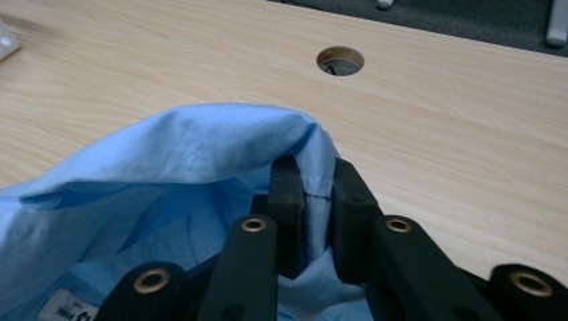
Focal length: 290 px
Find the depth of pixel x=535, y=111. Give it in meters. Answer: approx. 0.257 m
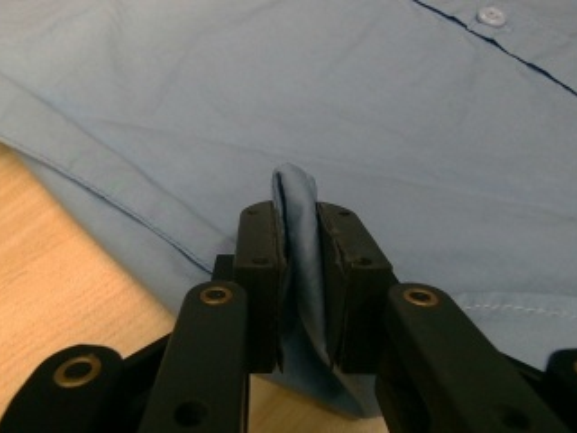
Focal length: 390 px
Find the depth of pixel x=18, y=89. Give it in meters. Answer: approx. 0.132 m
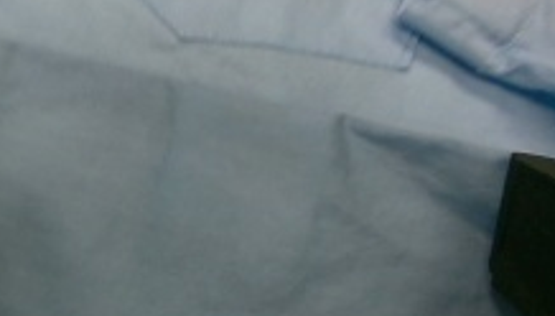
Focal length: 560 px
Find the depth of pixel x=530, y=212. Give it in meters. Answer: approx. 0.088 m
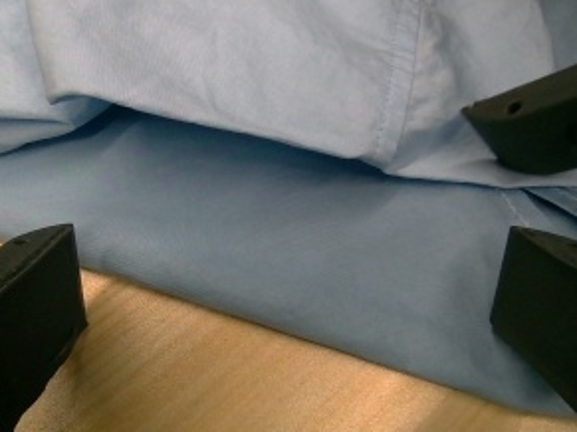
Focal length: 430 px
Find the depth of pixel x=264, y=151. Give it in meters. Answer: approx. 0.102 m
